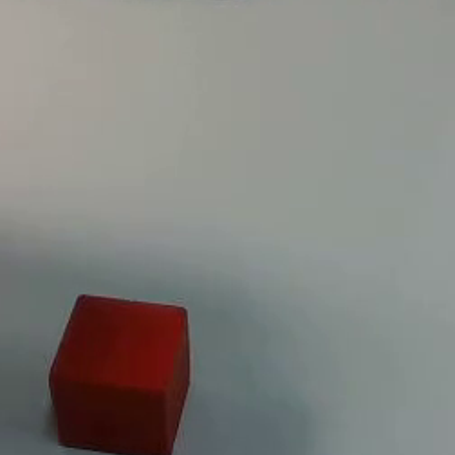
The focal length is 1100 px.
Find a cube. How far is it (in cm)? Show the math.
Location: (123, 378)
Opposite edges: (108, 452), (130, 302)
Apparent size = √((130 - 108)² + (452 - 302)²) = 152 px
Real size ≈ 6.6 cm
Distance from the camera = focal length · real size / apparent size = 1100 · 6.6 / 152 = 47.8 cm
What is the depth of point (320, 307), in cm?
54.4
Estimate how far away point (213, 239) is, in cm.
57.8
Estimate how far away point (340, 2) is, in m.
0.739
